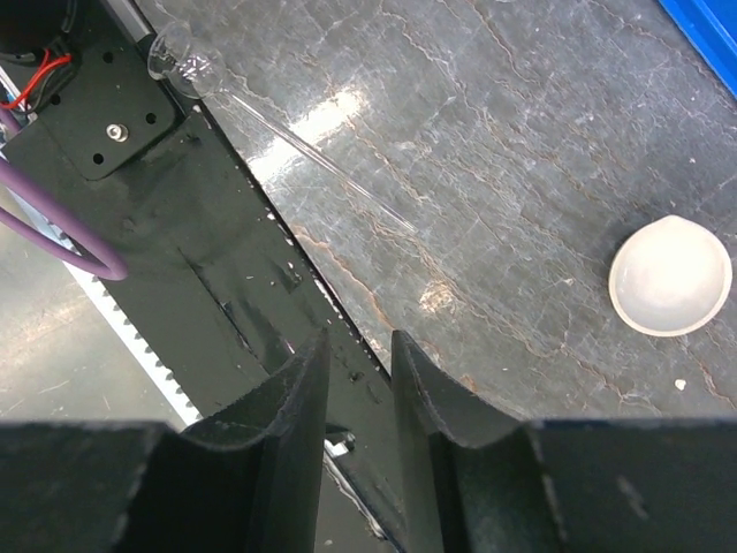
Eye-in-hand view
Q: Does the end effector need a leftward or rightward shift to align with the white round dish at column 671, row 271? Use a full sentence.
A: Relative to my fingers, the white round dish at column 671, row 271 is on my right.
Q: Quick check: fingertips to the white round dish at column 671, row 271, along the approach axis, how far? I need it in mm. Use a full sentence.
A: The approach depth from the fingertips to the white round dish at column 671, row 271 is about 85mm.
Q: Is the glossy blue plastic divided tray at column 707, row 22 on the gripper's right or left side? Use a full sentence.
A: Compared with the jaws, the glossy blue plastic divided tray at column 707, row 22 is off to the right.
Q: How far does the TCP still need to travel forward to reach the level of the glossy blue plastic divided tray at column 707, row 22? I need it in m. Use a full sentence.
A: In the gripper's forward direction, the gap from the tips to the glossy blue plastic divided tray at column 707, row 22 measures 0.166m.
